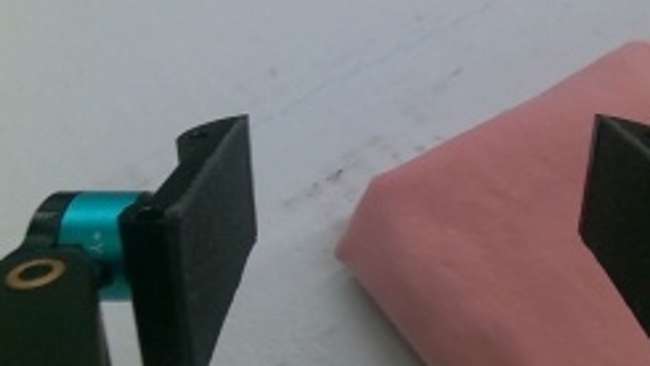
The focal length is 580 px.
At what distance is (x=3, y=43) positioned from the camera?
0.855 feet

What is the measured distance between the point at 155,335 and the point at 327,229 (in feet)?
0.41

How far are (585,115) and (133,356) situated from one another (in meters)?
0.17

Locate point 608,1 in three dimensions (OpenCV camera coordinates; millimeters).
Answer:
(146, -93, 279)

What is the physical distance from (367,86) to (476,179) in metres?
0.08

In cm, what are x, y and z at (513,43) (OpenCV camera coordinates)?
(8.8, -6.5, 26.0)

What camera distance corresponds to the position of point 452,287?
0.16m

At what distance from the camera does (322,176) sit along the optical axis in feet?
0.71

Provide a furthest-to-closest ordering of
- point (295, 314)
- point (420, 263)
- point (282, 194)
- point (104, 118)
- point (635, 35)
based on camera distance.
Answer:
point (635, 35), point (104, 118), point (282, 194), point (295, 314), point (420, 263)

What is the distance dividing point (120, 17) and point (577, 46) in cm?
21.3

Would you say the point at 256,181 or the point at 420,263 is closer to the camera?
the point at 420,263

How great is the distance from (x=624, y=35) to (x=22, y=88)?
0.27 metres

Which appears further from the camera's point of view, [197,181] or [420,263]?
[420,263]

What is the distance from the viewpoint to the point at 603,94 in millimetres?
209

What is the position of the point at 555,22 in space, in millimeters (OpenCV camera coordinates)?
(113, -78, 268)

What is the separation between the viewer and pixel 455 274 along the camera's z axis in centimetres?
16.1

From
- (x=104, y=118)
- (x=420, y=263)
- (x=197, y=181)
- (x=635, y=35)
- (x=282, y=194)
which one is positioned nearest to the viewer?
(x=197, y=181)

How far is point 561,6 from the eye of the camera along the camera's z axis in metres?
0.28

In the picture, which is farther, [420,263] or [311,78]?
[311,78]

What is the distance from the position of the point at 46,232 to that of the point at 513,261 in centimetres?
12.4

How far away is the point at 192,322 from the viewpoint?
80 mm

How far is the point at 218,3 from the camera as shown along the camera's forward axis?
0.910ft

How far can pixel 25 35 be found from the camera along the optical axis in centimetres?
26.4
